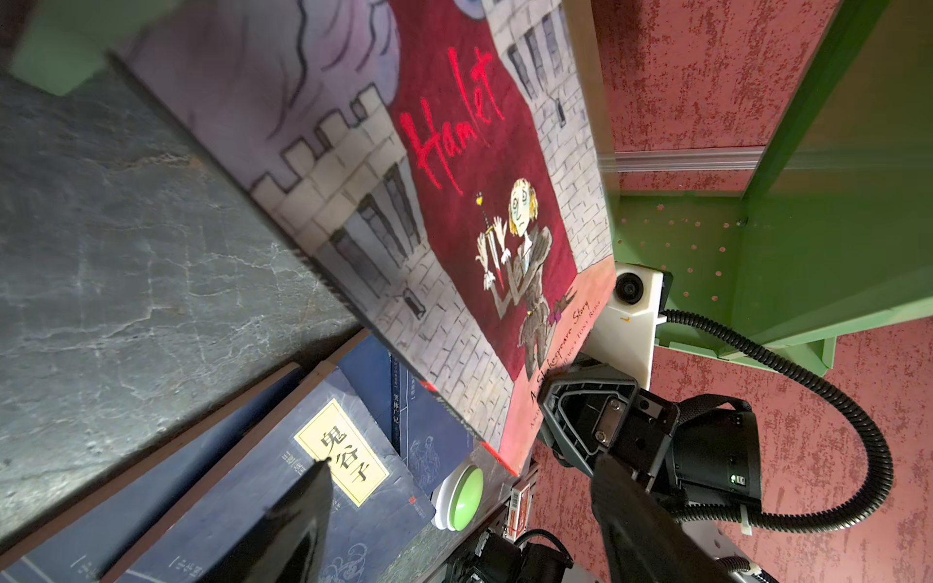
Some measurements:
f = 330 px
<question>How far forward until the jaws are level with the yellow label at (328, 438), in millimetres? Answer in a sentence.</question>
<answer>Along the gripper's pointing direction, the yellow label at (328, 438) lies ahead of the fingertips by 90 mm.</answer>
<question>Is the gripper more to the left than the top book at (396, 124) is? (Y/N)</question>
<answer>N</answer>
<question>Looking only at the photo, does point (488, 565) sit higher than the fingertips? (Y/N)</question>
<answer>N.</answer>
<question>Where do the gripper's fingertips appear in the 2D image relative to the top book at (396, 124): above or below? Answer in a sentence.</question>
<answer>The gripper's fingertips appear below the top book at (396, 124) in the 2D image.</answer>
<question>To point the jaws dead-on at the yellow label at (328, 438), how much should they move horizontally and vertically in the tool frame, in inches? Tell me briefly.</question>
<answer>It's 3.5 in to the left and 3.7 in down.</answer>
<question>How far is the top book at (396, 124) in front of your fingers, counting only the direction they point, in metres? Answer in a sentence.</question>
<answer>For the fingertips to be even with the top book at (396, 124), the arm must advance 0.031 m.</answer>
